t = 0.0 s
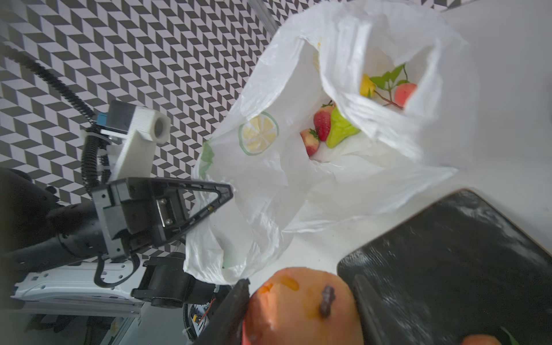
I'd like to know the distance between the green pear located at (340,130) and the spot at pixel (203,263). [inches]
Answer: 13 inches.
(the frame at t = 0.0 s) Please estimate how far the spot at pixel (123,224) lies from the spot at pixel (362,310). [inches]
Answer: 8 inches.
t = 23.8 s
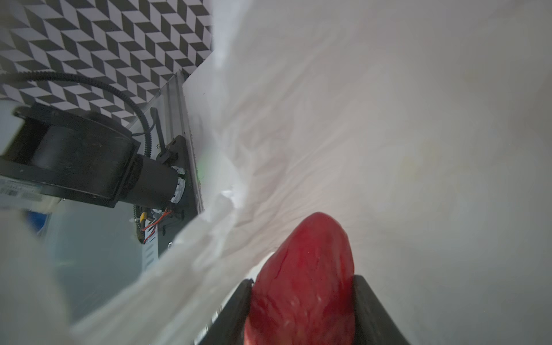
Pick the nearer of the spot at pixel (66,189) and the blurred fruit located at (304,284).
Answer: The blurred fruit located at (304,284).
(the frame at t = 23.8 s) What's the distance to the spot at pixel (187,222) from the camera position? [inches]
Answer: 10 inches.
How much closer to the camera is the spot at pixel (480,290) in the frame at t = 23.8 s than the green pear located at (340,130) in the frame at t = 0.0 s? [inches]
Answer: 11 inches.
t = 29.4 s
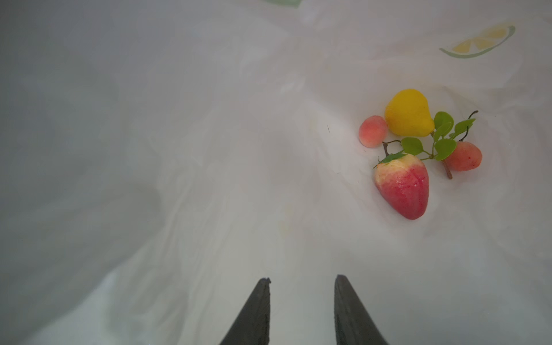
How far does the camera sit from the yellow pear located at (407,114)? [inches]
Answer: 10 inches.
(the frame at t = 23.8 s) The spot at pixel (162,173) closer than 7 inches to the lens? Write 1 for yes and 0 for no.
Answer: 0
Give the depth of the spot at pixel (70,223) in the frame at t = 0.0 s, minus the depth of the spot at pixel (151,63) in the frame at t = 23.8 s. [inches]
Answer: -9 inches.
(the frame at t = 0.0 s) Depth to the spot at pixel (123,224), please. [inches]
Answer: 7 inches.
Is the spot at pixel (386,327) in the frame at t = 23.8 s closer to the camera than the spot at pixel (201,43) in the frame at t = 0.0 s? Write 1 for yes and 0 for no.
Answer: 1
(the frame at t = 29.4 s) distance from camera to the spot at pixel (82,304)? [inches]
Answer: 7 inches.
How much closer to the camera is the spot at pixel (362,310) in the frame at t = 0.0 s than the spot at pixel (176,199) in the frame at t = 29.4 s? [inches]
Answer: 6 inches.
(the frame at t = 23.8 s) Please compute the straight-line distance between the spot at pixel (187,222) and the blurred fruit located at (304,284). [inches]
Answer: 9 inches.
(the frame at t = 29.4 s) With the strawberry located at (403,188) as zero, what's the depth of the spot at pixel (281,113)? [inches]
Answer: 3 inches.
